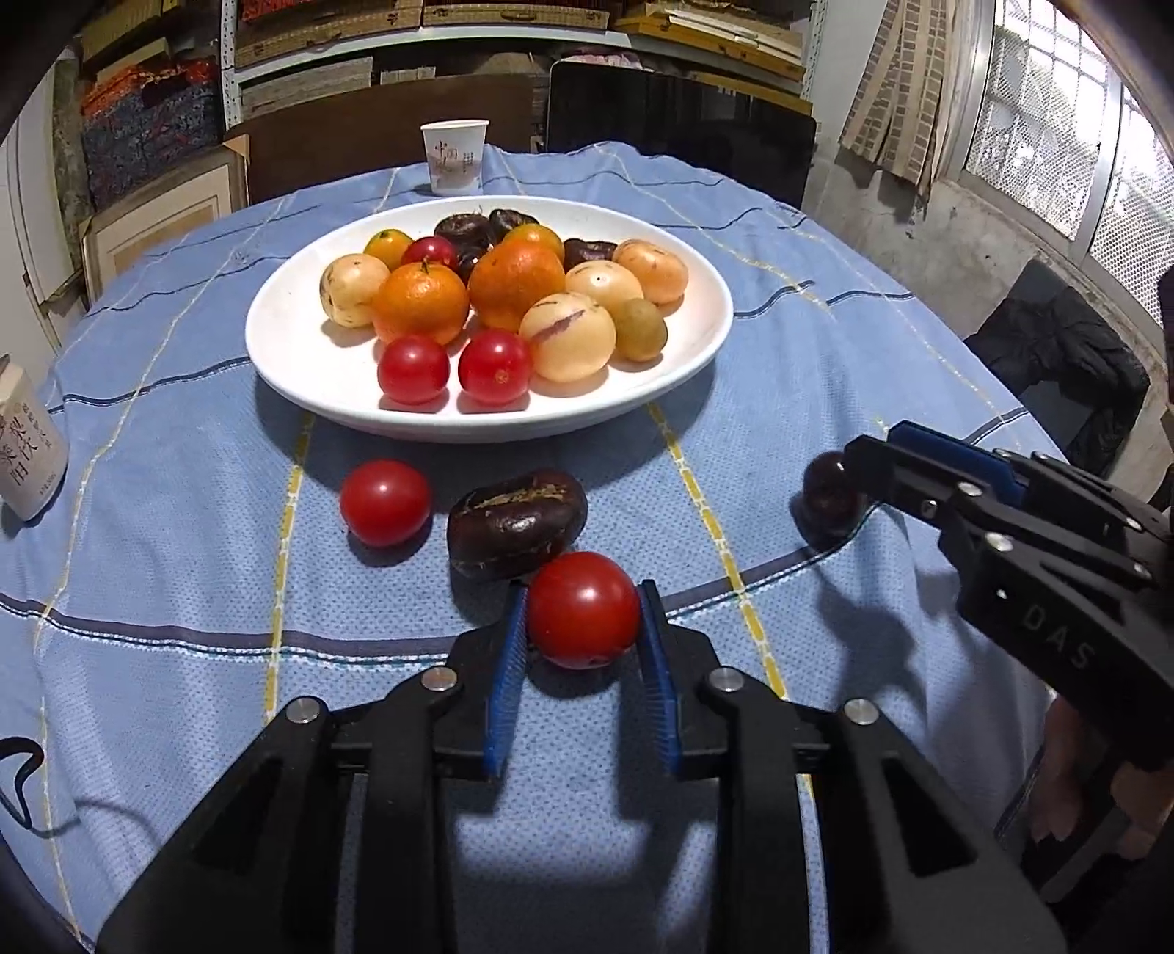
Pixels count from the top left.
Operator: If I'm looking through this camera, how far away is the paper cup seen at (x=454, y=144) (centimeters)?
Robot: 35 centimeters
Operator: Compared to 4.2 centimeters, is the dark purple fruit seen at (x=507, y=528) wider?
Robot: No
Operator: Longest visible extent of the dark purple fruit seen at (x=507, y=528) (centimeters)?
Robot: 4 centimeters
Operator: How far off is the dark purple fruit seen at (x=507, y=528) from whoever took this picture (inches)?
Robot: 5 inches
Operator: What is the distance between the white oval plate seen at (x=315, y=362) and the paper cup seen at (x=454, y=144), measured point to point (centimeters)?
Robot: 33 centimeters
